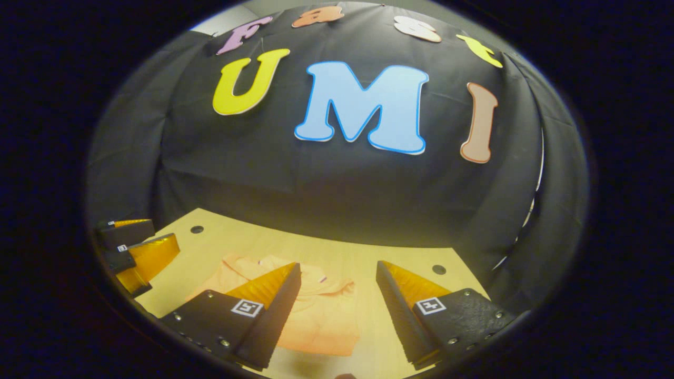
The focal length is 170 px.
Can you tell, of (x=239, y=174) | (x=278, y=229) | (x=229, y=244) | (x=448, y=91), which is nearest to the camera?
(x=448, y=91)

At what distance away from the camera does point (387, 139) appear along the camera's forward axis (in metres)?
0.405

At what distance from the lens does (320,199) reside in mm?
494

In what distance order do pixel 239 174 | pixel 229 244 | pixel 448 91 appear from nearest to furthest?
pixel 448 91, pixel 229 244, pixel 239 174

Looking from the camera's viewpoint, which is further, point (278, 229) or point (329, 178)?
point (278, 229)

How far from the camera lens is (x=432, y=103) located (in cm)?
34.5

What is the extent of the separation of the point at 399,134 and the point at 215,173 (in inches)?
24.53

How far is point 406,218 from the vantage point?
0.502 m

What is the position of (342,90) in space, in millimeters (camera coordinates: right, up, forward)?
(12, 316, 370)

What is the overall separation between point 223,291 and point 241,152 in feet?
1.478

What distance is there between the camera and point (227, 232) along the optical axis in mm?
475

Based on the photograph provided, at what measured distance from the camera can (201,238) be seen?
402mm

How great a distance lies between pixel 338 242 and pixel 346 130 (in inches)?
15.77

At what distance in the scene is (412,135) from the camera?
0.391 metres

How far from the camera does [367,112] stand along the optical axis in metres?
0.385

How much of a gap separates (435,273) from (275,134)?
68.5cm

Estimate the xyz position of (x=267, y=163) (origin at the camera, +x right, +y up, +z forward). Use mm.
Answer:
(-210, 103, 464)

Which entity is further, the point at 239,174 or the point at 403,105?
the point at 239,174

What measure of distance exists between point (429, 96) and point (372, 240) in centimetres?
55.1

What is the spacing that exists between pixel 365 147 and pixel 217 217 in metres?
0.615

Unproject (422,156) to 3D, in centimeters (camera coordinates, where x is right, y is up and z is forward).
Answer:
(23.4, 12.1, 41.2)

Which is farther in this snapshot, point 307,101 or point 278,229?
point 278,229

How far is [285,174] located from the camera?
47.1cm
